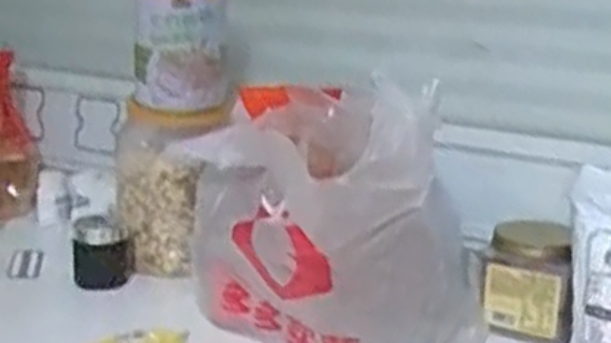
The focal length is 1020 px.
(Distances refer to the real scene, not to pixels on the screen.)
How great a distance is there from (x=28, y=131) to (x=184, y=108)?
12.18 inches

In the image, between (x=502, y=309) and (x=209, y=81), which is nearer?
(x=502, y=309)

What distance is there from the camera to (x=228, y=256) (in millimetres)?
954

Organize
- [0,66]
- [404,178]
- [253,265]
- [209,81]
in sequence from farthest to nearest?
[0,66], [209,81], [253,265], [404,178]

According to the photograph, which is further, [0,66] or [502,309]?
[0,66]

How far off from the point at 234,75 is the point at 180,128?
0.081 m

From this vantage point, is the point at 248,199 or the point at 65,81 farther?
the point at 65,81

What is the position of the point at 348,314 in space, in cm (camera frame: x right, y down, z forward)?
(3.5, 11.9, 84.9)

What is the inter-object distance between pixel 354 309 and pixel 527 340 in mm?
204

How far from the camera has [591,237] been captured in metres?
0.848

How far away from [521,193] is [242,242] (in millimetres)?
392

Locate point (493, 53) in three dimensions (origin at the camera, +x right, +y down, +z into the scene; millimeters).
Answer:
(201, -126, 1105)

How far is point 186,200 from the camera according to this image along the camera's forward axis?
1086 millimetres

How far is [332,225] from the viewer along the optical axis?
0.804 m

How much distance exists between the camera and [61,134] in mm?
1276

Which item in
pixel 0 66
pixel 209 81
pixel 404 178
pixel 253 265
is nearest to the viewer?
pixel 404 178

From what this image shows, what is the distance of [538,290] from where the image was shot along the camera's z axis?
3.142ft

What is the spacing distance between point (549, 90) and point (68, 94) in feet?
1.974

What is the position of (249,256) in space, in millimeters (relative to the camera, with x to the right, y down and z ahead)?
(-50, 77, 915)

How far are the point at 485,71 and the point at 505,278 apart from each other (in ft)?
0.818

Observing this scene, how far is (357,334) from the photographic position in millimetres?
861

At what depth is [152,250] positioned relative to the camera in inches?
42.98

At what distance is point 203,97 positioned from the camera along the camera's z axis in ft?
3.540
